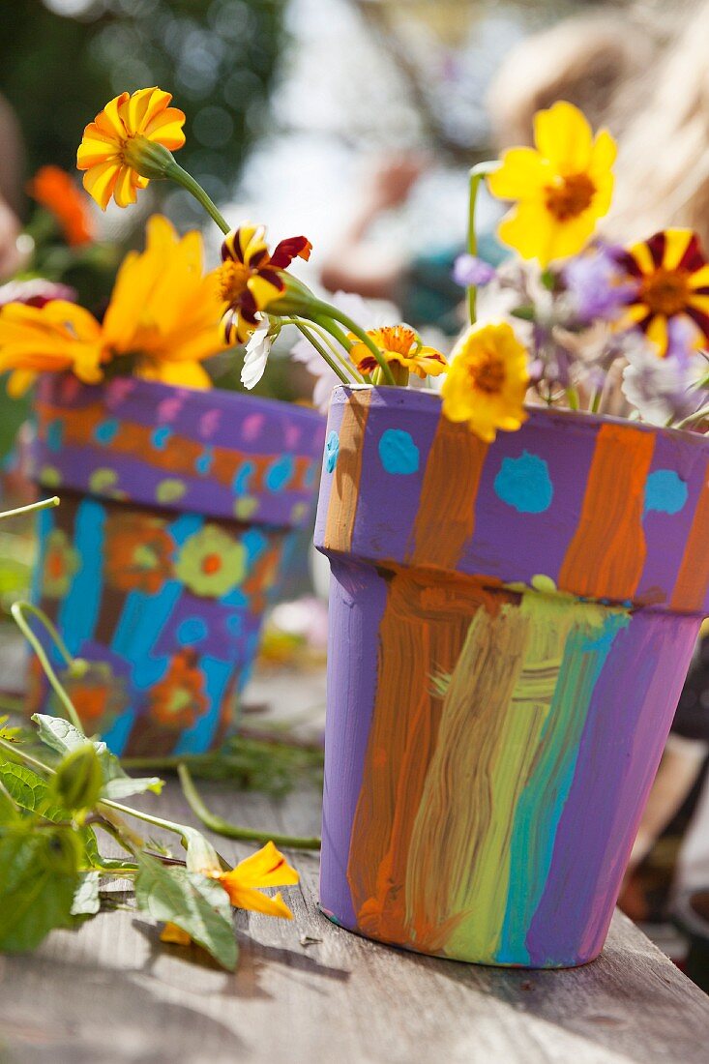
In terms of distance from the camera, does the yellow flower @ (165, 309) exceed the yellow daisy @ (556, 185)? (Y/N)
Y

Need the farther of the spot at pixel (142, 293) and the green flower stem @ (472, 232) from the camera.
The spot at pixel (142, 293)

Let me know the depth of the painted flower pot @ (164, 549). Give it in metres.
Approx. 0.506 metres

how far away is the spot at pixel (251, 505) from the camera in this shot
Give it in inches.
Approx. 20.1 inches

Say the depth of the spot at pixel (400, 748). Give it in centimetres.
Approx. 35.1 centimetres

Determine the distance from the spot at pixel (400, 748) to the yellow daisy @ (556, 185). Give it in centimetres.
Approx. 11.8 centimetres

